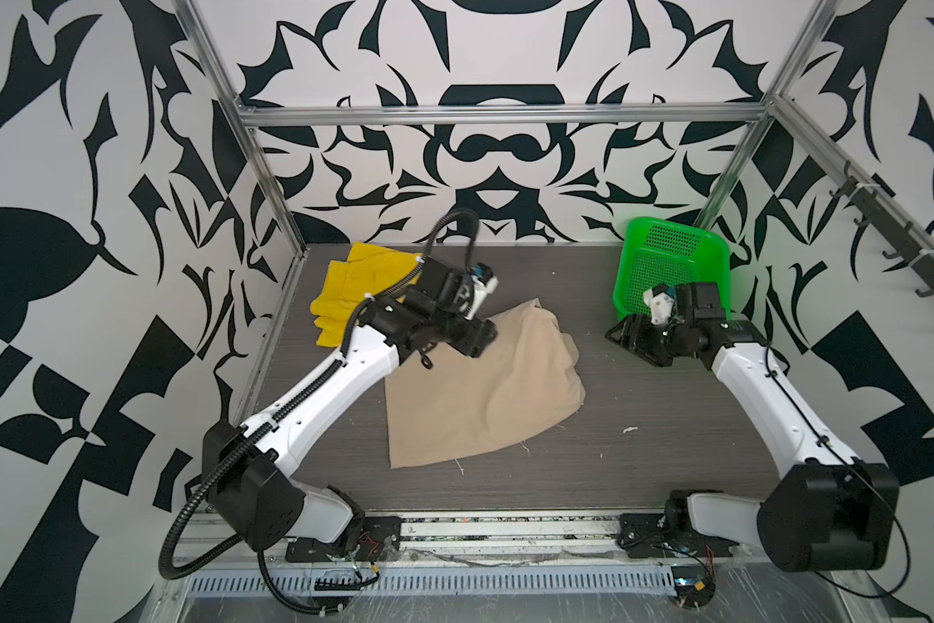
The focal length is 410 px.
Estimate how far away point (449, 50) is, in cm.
87.1
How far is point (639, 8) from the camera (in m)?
0.811
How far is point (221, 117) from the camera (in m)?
0.935
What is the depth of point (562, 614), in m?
0.685
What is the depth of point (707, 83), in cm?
93.1
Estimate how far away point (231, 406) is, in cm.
94.7
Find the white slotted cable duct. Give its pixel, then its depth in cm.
(530, 576), 72.1 cm
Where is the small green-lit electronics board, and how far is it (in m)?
(695, 585), 0.715 m
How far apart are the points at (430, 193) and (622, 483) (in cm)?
84.5
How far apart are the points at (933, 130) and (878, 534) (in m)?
0.598
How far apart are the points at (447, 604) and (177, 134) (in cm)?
97.6
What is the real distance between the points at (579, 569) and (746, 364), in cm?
47.1
